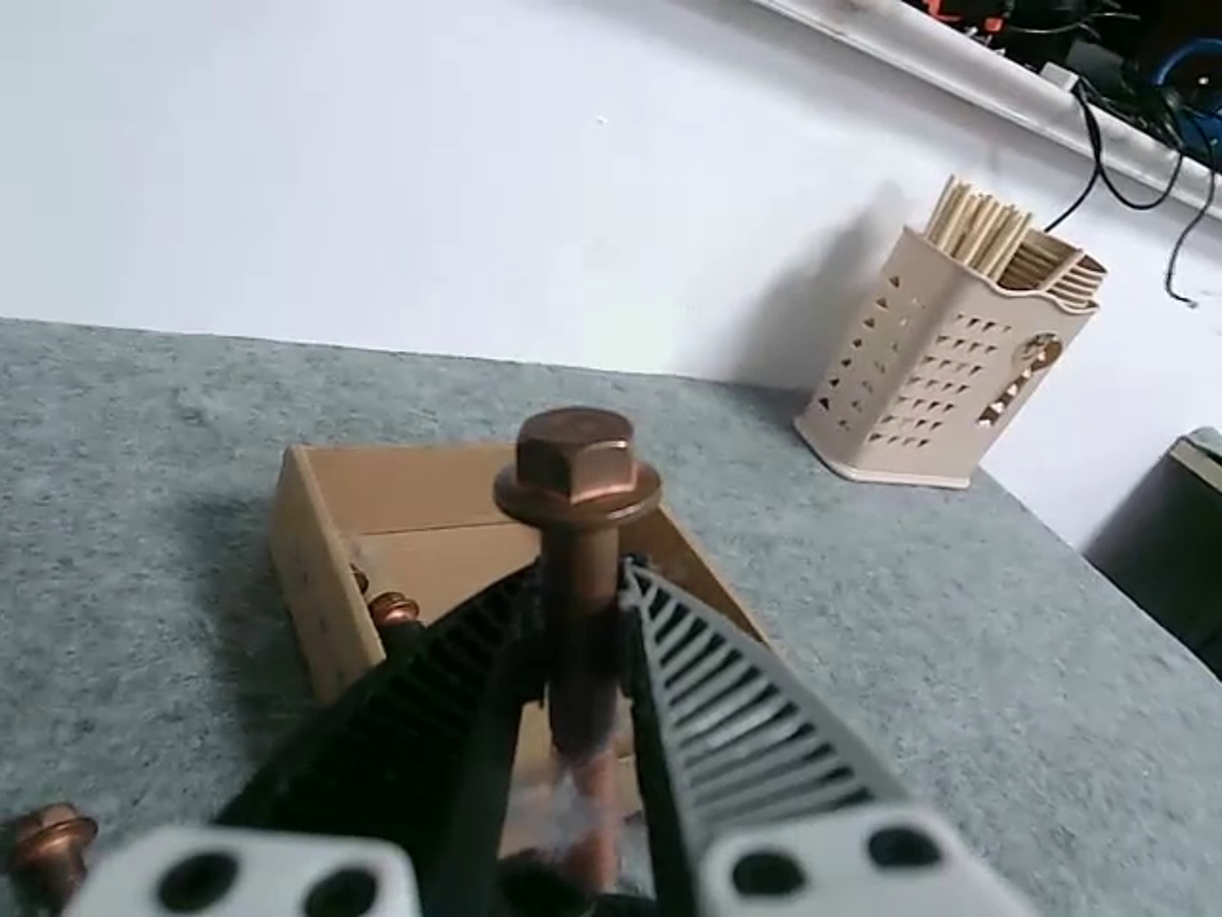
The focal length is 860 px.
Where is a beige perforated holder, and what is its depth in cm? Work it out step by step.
Position in the image: (949, 365)
Edges: (879, 480), (993, 284)
Size in pixels = sqrt((993 - 879)**2 + (480 - 284)**2) = 227 px
Real size ~ 16.0 cm
Distance = focal length * real size / size in pixels = 860 * 16.0 / 227 = 60.6 cm
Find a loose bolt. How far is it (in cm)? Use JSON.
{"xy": [48, 841], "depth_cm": 21.9}
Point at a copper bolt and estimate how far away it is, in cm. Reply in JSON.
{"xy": [577, 476], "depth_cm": 10.7}
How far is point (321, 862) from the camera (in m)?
0.075
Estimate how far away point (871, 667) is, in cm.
44.1
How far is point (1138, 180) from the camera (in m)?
0.696
